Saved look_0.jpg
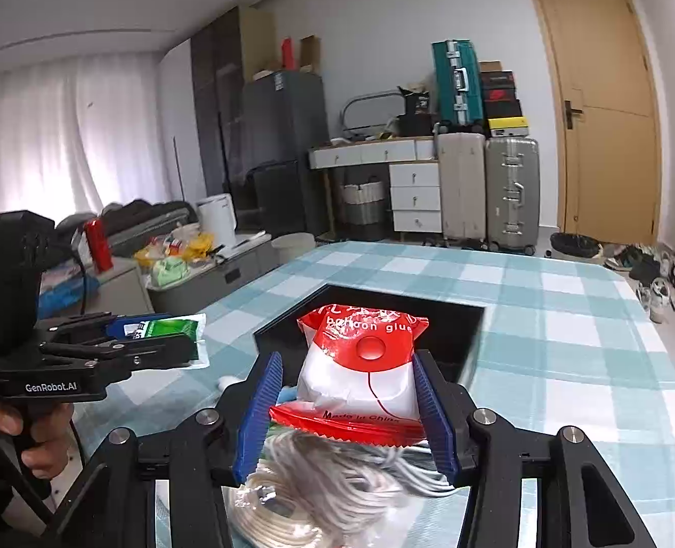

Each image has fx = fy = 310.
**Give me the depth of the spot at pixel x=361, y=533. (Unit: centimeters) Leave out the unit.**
15

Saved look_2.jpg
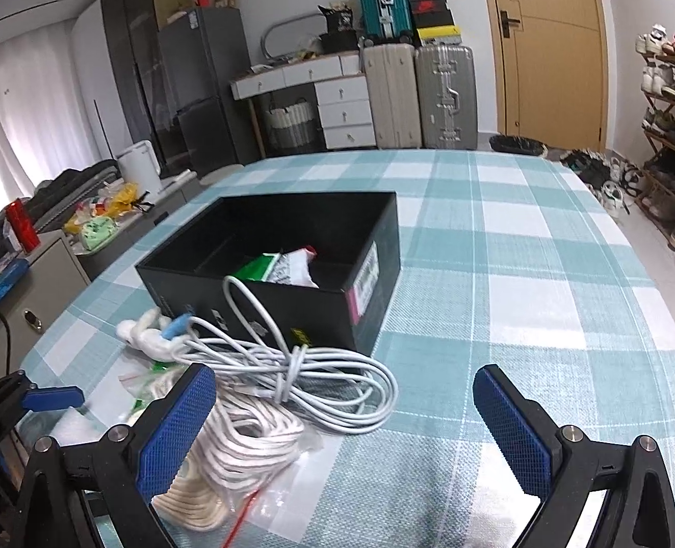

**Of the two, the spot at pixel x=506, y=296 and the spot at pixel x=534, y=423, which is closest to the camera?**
spot at pixel x=534, y=423

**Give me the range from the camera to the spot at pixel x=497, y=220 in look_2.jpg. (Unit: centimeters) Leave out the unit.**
31

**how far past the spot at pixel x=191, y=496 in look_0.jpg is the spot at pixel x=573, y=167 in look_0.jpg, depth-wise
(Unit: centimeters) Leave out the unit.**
168

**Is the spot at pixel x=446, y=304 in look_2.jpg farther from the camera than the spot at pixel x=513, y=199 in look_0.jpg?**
No.

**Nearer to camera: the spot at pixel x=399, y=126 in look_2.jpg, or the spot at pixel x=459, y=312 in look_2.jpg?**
spot at pixel x=459, y=312 in look_2.jpg

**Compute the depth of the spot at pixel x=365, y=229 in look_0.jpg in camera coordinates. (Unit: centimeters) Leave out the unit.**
227

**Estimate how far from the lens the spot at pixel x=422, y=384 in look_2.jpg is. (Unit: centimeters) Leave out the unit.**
18

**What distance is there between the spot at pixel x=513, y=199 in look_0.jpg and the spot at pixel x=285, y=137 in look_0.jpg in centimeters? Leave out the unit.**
174

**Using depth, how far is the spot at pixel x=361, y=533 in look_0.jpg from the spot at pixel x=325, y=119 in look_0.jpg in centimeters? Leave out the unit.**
282

